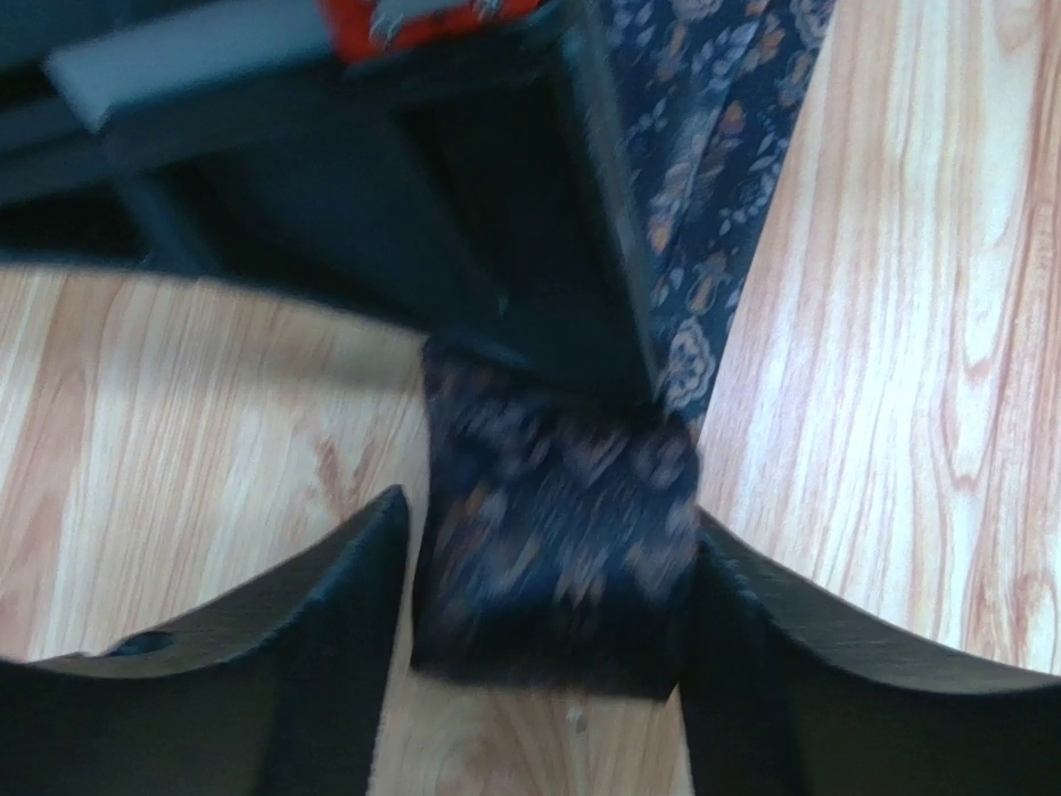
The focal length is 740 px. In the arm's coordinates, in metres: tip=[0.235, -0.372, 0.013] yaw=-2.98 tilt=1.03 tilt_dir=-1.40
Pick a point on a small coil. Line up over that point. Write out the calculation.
Small coil: pixel (552, 547)
Spot straight below the gripper: (534, 511)
Error right in the picture ≈ 0.003 m
Error up in the picture ≈ -0.007 m
Picture right, in the arm's axes = (cos(yaw), sin(yaw)) = (cos(-2.98), sin(-2.98)) = (-0.987, -0.161)
Picture up, in the arm's axes = (-sin(yaw), cos(yaw)) = (0.161, -0.987)
Move = error right * picture right + error up * picture up = 0.003 * (-0.987, -0.161) + (-0.007) * (0.161, -0.987) = (-0.004, 0.006) m
Goal = tip + move = (0.235, -0.372) + (-0.004, 0.006) = (0.231, -0.366) m
Distance to move = sqrt((-0.004)^2 + 0.006^2) = 0.007 m
Lined up before the move (within 0.02 m)? 0.007 < 0.02, so yes
